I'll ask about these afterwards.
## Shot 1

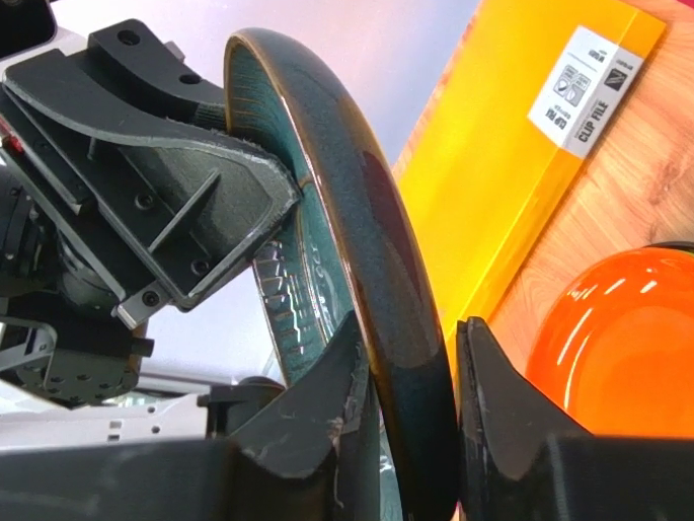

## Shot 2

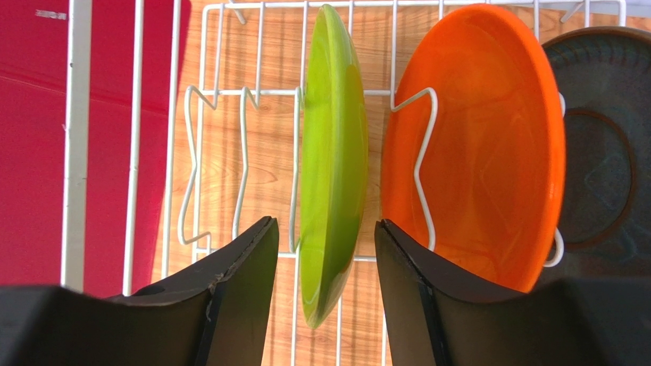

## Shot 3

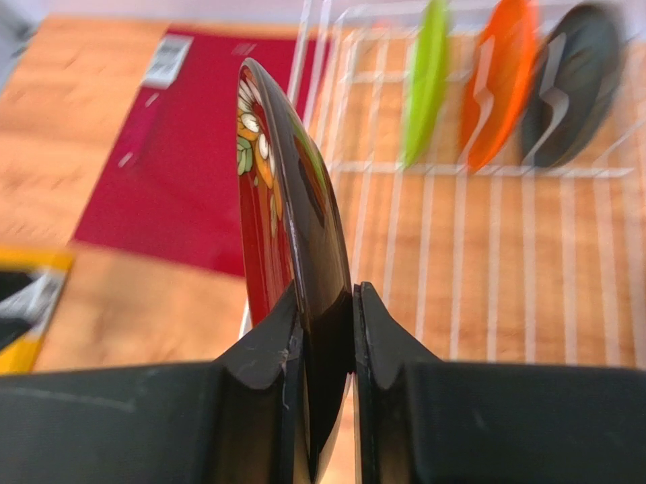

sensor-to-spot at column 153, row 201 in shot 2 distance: 26.5 cm
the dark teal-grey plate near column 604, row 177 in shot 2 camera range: 14.4 cm
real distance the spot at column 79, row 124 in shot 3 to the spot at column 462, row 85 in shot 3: 48.7 cm
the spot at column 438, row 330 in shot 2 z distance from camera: 6.3 cm
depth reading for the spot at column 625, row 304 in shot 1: 32.9 cm
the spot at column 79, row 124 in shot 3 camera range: 57.7 cm
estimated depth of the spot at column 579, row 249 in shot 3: 38.0 cm
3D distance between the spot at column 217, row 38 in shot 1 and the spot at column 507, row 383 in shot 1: 62.0 cm
